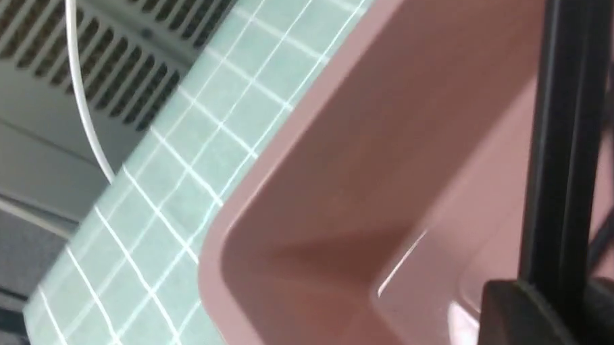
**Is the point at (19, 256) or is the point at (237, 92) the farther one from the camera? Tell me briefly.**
The point at (19, 256) is the farther one.

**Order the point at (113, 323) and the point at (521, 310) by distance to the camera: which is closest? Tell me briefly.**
Pretty sure it's the point at (521, 310).

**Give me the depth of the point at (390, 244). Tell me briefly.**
Estimated at 30.6 centimetres.

